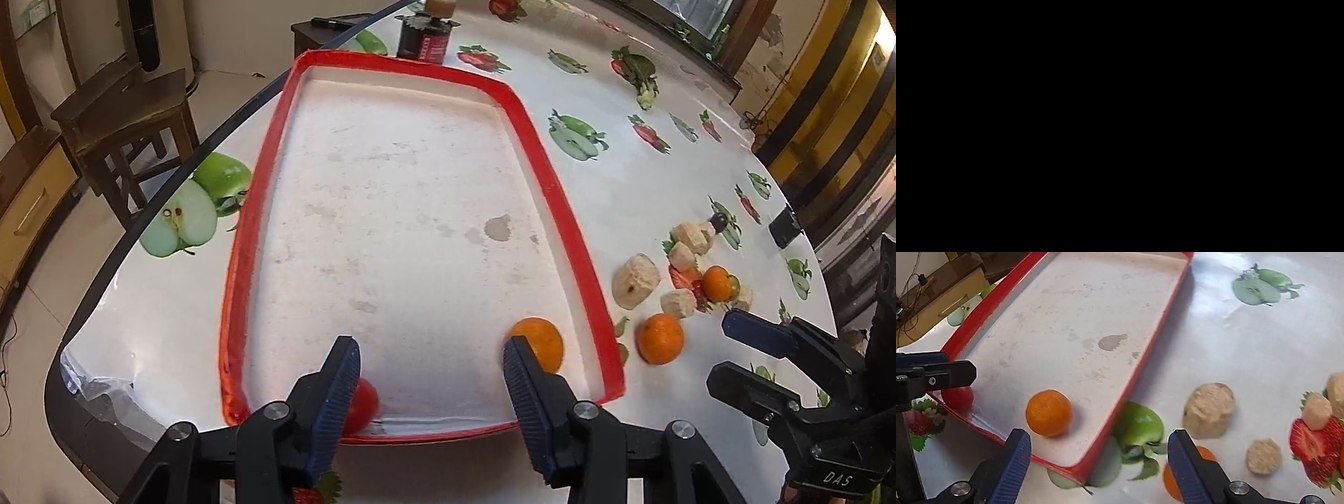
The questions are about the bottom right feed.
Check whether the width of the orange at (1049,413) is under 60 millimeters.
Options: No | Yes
Yes
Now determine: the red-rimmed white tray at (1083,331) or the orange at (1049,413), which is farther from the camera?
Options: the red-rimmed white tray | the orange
the red-rimmed white tray
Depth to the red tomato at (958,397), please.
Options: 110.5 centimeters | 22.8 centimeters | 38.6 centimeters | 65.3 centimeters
22.8 centimeters
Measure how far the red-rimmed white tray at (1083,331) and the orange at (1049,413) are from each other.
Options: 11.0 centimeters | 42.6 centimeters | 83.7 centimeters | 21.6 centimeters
11.0 centimeters
